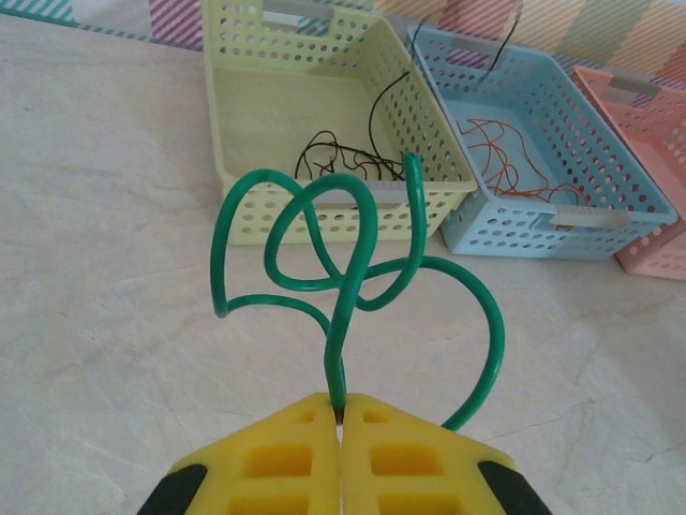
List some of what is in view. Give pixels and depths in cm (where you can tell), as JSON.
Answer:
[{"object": "blue basket", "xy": [557, 231], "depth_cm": 37.9}, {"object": "pink basket", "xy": [654, 129], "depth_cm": 62.2}, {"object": "yellow-green basket", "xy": [230, 118], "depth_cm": 43.9}, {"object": "looped green cable", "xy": [354, 268]}]

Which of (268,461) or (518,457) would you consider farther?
(518,457)

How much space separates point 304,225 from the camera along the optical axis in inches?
13.46

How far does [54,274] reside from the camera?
29.7cm

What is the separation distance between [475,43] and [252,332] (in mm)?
447

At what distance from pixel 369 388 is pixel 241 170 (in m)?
0.231

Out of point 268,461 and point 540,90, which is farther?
point 540,90

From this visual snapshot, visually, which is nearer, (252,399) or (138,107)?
(252,399)

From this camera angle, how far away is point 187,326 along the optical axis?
0.298 metres

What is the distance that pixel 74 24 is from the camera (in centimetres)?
50.2

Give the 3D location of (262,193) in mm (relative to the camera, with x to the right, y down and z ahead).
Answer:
(-52, -46, 296)

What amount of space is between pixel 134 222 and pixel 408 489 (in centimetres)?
33.5

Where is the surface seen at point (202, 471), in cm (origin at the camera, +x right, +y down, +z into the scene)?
(-2.0, 3.2, 6.2)

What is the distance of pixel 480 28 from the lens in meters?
0.543

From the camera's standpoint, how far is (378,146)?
1.541 feet

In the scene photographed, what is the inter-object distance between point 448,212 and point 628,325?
0.698 ft

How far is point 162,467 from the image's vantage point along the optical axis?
243 millimetres

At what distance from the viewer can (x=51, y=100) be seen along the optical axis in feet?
1.310
